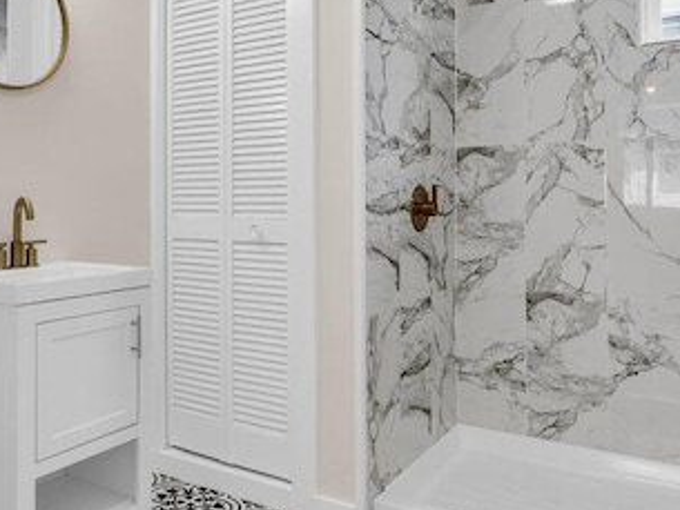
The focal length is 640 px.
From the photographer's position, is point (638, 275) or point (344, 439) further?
point (638, 275)

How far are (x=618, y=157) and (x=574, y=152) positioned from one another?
0.17 meters

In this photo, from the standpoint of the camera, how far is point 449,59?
9.54 feet

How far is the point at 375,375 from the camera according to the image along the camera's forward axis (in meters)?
2.29

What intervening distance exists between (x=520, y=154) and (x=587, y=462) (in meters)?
1.30

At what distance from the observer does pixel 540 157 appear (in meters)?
2.83

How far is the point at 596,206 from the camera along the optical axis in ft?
8.99

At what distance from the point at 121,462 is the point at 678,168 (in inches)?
90.3

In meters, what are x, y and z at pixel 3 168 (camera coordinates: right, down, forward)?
(-1.09, -0.28, 1.99)

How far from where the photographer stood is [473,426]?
3016 mm

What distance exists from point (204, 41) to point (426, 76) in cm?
92

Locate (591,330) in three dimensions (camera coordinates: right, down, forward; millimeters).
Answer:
(1024, 301, 2775)

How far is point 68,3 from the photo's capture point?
7.19 ft

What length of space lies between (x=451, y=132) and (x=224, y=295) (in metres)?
1.29

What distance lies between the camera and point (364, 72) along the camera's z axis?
84.2 inches

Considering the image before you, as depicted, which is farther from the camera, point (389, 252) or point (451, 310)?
point (451, 310)

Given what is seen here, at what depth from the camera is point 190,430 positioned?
8.53ft

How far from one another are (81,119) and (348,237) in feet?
3.52

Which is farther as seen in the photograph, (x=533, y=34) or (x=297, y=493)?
(x=533, y=34)

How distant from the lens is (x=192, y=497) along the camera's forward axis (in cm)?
241

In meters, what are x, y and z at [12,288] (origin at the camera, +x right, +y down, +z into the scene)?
(-0.83, 0.08, 1.57)
